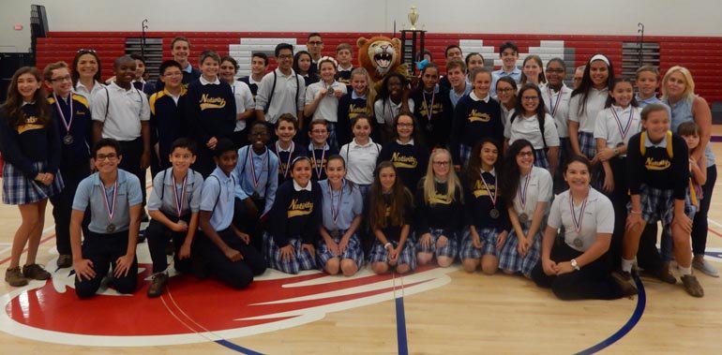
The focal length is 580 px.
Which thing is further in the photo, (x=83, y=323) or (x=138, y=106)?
(x=138, y=106)

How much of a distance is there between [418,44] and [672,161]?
10.2 metres

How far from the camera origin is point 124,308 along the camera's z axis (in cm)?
334

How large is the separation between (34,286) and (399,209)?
8.00 ft

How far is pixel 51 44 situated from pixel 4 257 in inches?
432

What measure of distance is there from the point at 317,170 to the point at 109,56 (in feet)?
37.1

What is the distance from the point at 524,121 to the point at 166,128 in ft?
8.61

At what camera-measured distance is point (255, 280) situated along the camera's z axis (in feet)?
12.5

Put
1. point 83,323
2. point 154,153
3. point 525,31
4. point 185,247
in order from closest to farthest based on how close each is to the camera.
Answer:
point 83,323 → point 185,247 → point 154,153 → point 525,31

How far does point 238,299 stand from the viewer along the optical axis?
349cm

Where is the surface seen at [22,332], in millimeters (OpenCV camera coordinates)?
(-1788, 821, 3045)

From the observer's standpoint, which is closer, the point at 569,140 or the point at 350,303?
the point at 350,303

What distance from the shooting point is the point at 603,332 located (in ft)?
9.95

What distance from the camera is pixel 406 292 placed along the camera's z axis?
360 cm

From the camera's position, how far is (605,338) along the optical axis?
297cm

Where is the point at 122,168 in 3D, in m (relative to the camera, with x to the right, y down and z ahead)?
(-1.78, -0.07, 4.30)

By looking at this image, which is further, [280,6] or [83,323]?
[280,6]

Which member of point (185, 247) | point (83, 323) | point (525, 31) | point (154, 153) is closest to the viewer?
point (83, 323)

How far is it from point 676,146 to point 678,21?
12.3m

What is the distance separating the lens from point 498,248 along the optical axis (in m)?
3.96

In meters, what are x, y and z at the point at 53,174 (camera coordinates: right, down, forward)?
(-1.98, -0.02, 3.73)

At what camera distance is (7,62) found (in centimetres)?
1337

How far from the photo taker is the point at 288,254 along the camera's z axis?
3.95 metres
